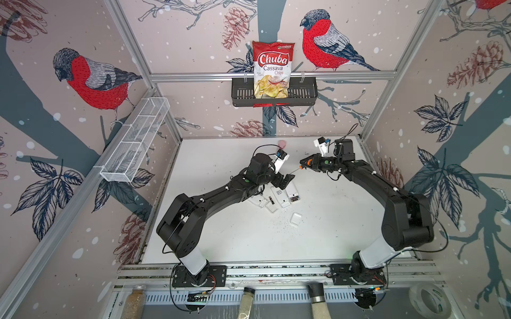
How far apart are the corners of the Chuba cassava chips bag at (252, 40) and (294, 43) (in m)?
0.185
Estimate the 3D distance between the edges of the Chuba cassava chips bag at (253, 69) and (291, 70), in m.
0.169
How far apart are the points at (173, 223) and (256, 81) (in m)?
0.679
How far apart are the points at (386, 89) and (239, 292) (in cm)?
116.0
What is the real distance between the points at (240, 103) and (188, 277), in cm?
74.7
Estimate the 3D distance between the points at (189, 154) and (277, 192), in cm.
59.6
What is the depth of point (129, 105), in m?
0.852
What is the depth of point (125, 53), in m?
0.829
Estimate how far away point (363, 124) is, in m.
1.215
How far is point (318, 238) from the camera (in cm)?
84.1
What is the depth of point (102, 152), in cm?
68.5
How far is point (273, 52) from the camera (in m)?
0.829
